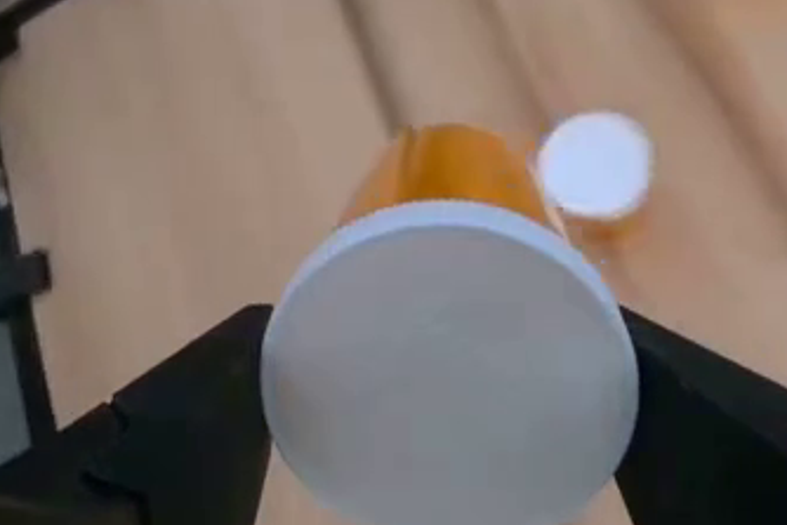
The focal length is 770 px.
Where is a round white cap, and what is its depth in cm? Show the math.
Position in the image: (597, 149)
Edge pixels: (594, 114), (594, 217)
Size in the image = 217 - 114 = 103 px
True size ≈ 4.4 cm
Distance from the camera = focal length · true size / size in the image = 770 · 4.4 / 103 = 32.9 cm
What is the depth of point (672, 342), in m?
0.091
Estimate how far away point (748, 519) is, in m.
0.069
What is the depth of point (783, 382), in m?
0.331
